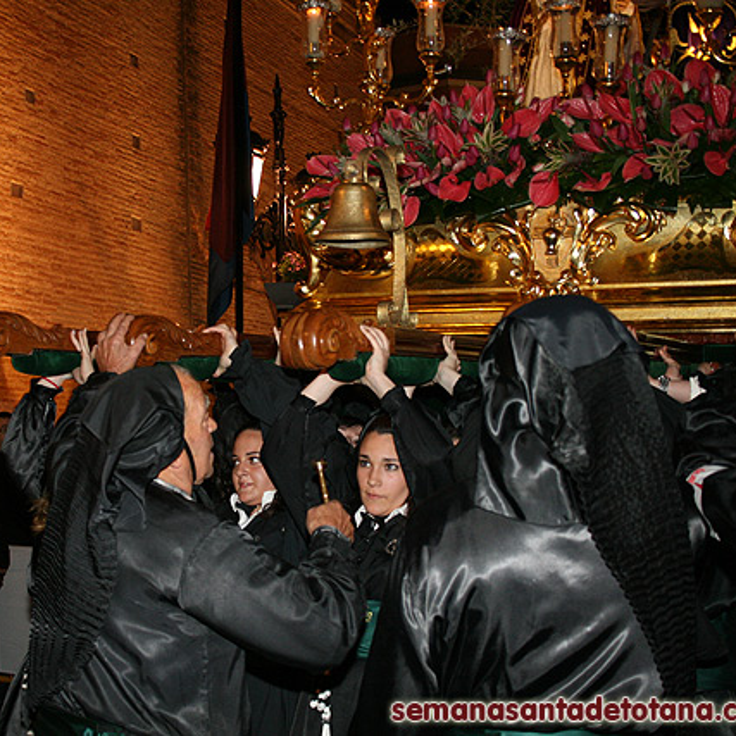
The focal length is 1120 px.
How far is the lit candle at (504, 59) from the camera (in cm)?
453.9
